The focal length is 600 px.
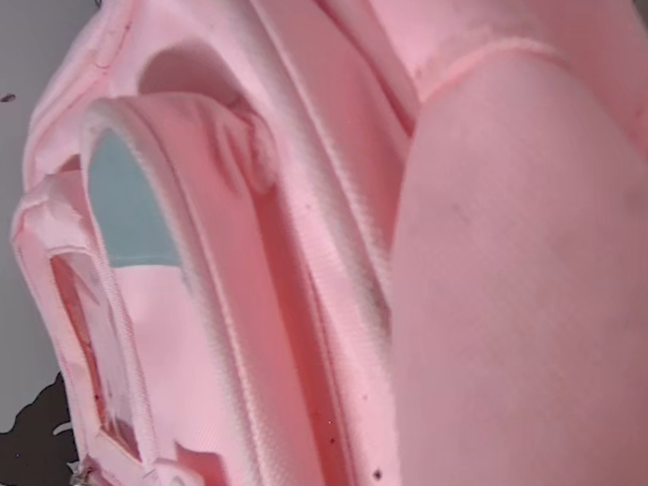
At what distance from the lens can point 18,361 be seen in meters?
0.72

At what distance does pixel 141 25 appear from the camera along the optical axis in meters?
0.16

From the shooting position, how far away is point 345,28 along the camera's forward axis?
101 millimetres

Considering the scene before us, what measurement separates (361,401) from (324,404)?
0.01 m

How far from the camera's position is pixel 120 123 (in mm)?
132

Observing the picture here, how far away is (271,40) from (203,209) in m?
0.03

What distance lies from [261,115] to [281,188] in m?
0.01

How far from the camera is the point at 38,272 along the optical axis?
12.76 inches

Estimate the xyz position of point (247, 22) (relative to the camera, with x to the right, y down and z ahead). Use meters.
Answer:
(-0.011, -0.033, 0.107)

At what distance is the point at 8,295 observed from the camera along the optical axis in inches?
28.11

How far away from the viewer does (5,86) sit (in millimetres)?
715

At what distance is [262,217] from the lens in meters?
0.12

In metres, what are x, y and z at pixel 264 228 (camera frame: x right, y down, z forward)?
(-0.009, -0.002, 0.120)

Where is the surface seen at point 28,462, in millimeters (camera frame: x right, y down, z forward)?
(-290, 216, 720)

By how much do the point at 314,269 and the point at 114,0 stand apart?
0.330ft

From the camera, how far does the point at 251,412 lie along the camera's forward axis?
0.383 feet
